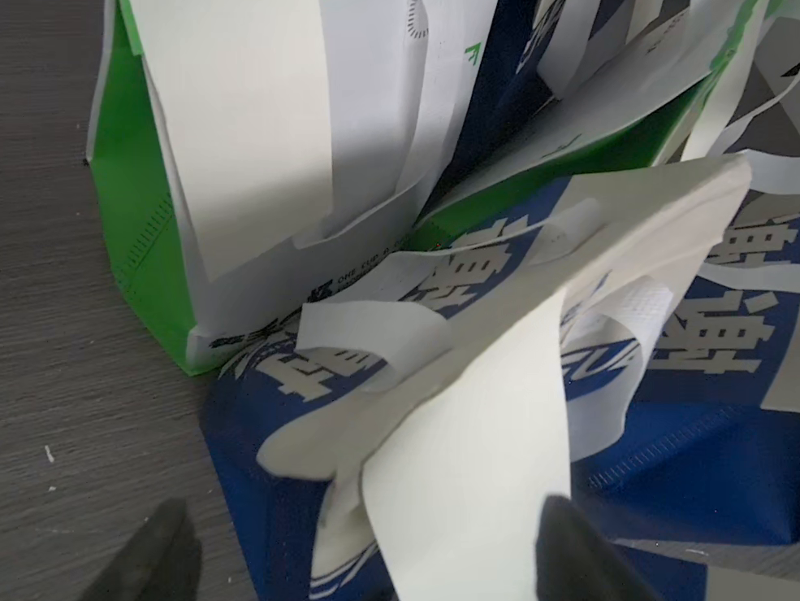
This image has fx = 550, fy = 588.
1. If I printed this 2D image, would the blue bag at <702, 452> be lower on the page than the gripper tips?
No.
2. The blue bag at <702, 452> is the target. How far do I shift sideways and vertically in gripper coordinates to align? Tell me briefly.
Move 19.6 cm right and 16.1 cm down.
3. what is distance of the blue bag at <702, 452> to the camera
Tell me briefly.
Around 31.0 cm.
